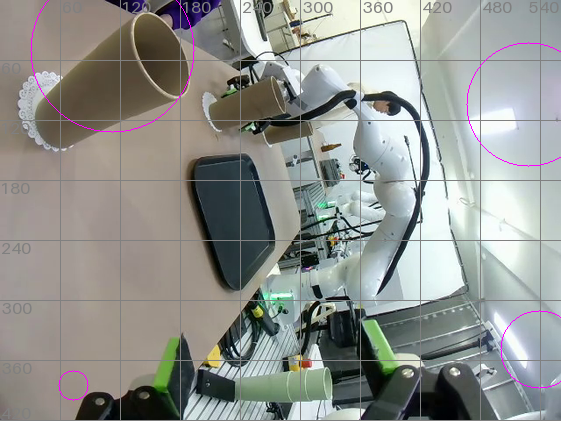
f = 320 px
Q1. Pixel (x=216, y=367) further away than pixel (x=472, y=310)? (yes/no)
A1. No.

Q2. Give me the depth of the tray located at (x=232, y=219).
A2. 70 centimetres.

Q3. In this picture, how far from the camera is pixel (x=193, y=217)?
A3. 53 centimetres.

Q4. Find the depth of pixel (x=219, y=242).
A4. 61 centimetres.

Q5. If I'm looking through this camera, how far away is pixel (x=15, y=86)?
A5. 21 centimetres.

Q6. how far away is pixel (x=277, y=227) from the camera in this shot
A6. 105 centimetres.

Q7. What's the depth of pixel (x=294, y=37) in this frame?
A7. 365 centimetres.

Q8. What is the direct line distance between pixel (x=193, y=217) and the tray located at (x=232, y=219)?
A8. 18 centimetres.

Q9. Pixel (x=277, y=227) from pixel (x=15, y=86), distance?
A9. 89 centimetres.

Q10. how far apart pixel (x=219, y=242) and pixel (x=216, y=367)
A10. 34 centimetres.

